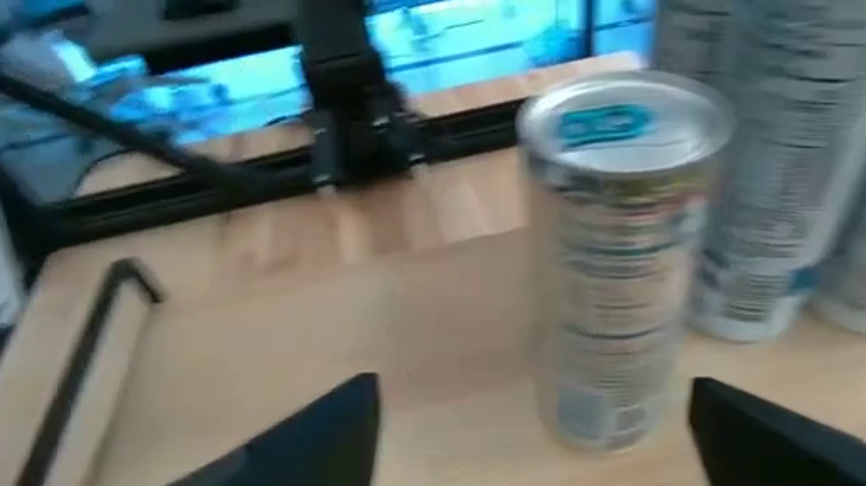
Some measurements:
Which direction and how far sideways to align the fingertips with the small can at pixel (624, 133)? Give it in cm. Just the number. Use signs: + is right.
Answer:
2.2
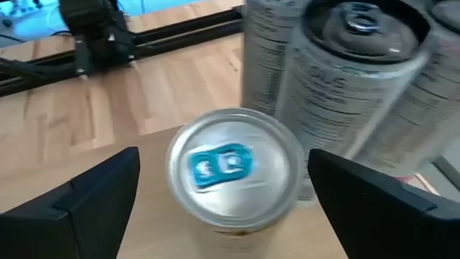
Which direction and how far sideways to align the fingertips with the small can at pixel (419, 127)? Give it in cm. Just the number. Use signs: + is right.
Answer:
10.8
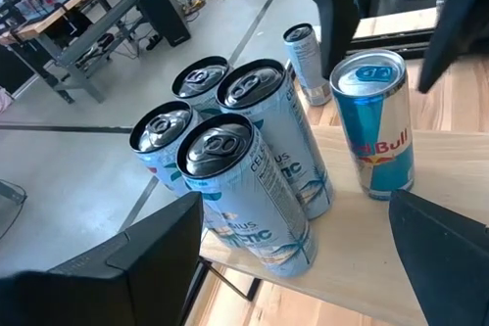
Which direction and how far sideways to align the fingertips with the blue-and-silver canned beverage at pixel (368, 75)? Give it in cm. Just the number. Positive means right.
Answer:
6.3
